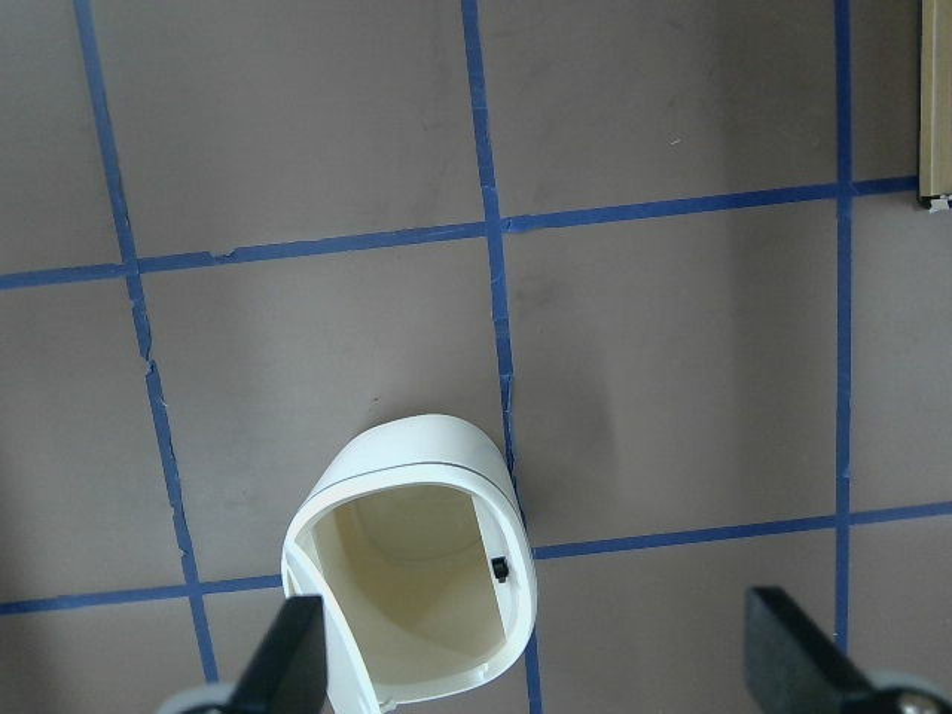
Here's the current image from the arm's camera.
Q: How far away from the viewer does the trash can sit?
A: roughly 489 millimeters
Q: How far do I shift left or right to line up with the trash can?
A: left by 64 millimeters
